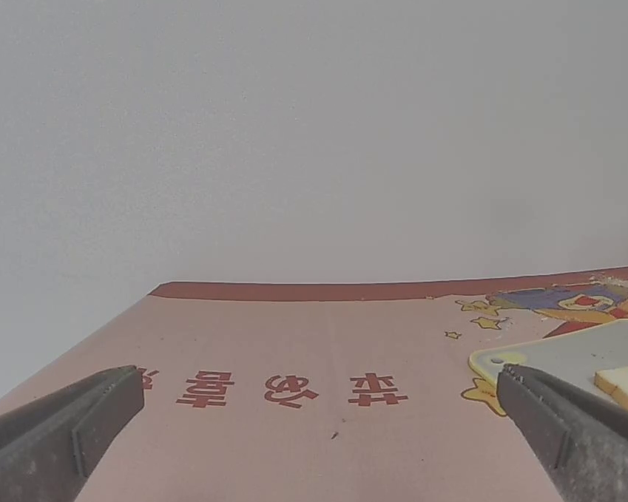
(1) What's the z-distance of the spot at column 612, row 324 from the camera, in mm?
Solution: Roughly 409 mm.
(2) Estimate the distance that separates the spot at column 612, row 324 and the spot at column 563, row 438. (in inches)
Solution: Roughly 18.1 in.
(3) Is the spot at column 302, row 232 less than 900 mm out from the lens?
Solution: Yes.
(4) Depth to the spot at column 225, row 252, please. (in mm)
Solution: Roughly 657 mm.
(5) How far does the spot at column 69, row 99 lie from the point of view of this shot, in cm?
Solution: Roughly 60.4 cm.
